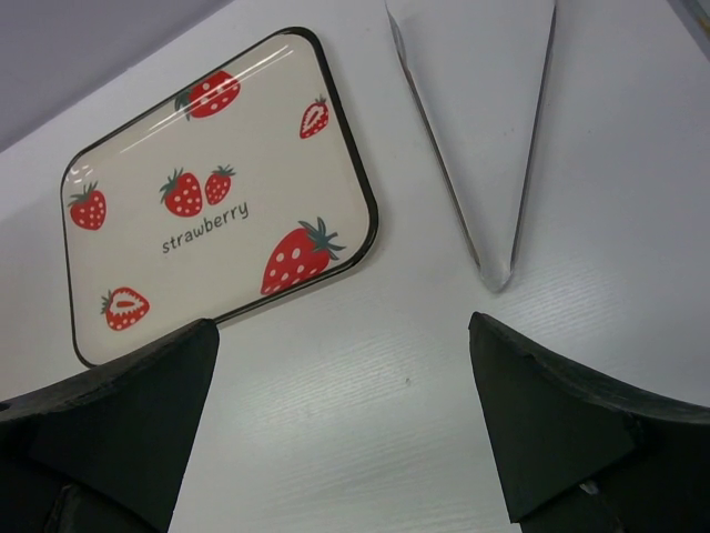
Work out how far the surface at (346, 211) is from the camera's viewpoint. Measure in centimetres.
It's roughly 38.5 centimetres from the lens.
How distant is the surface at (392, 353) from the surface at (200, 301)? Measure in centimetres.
They're about 19.7 centimetres apart.
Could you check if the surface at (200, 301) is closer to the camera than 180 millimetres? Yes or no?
No.
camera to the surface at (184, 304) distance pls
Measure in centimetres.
The depth is 42.8 centimetres.
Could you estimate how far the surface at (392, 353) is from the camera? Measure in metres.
About 0.348 metres.
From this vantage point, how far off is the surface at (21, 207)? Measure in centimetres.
It's about 55.4 centimetres away.
